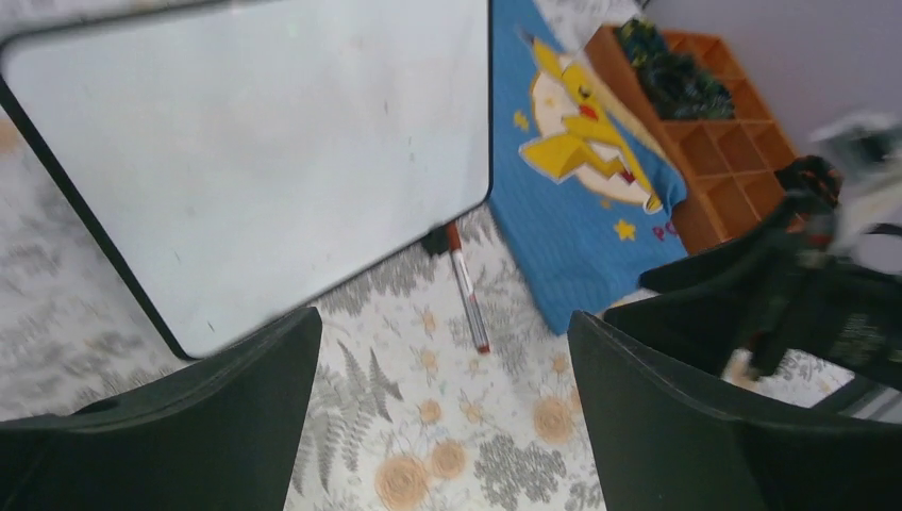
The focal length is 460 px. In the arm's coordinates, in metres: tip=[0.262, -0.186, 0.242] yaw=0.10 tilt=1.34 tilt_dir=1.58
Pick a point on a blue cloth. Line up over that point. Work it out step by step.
Blue cloth: pixel (584, 223)
Going straight down, the gripper lands at: (341, 412)
Gap right in the image ~ 0.244 m
Gap up in the image ~ 0.214 m
Image right, in the arm's axes = (cos(yaw), sin(yaw)) = (cos(0.10), sin(0.10)) = (0.995, 0.100)
Image up, in the arm's axes = (-sin(yaw), cos(yaw)) = (-0.100, 0.995)
Move = gap right * image right + gap up * image up = 0.244 * (0.995, 0.100) + 0.214 * (-0.100, 0.995) = (0.221, 0.237) m
Target = tip + move = (0.262, -0.186) + (0.221, 0.237) = (0.483, 0.051) m
Length of the move = sqrt(0.221**2 + 0.237**2) = 0.324 m
Already lined up (within 0.02 m)? 0.324 >= 0.02, so no
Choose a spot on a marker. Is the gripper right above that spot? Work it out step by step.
Marker: pixel (465, 284)
Going straight down, the gripper lands at: (341, 412)
Gap right in the image ~ 0.103 m
Gap up in the image ~ 0.121 m
Image right, in the arm's axes = (cos(yaw), sin(yaw)) = (cos(0.10), sin(0.10)) = (0.995, 0.100)
Image up, in the arm's axes = (-sin(yaw), cos(yaw)) = (-0.100, 0.995)
Move = gap right * image right + gap up * image up = 0.103 * (0.995, 0.100) + 0.121 * (-0.100, 0.995) = (0.090, 0.131) m
Target = tip + move = (0.262, -0.186) + (0.090, 0.131) = (0.352, -0.055) m
Length of the move = sqrt(0.090**2 + 0.131**2) = 0.159 m
Lined up (within 0.02 m)? 0.159 >= 0.02, so no
